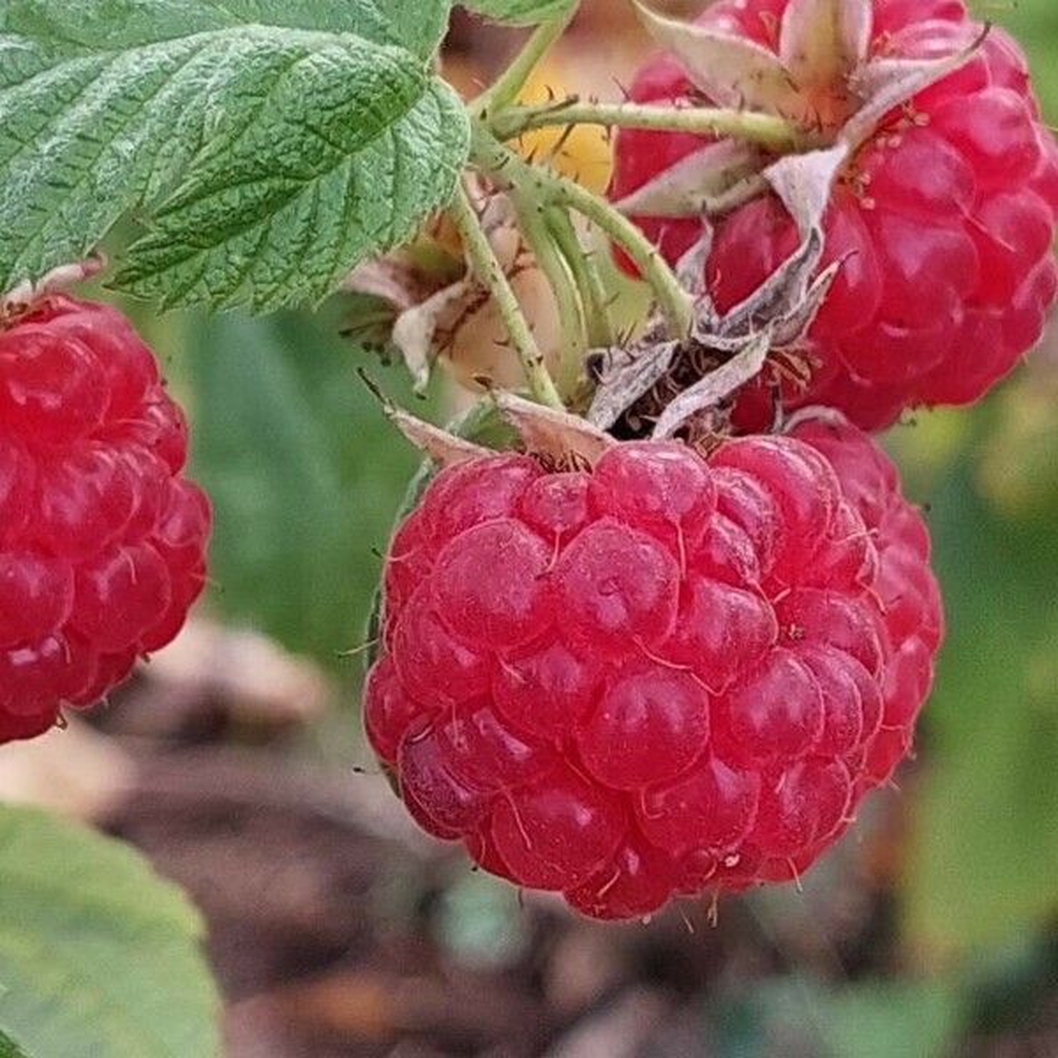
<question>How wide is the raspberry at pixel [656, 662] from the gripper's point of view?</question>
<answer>Something like 0.023 m.</answer>
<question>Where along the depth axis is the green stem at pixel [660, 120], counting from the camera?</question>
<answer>Approximately 0.131 m.</answer>
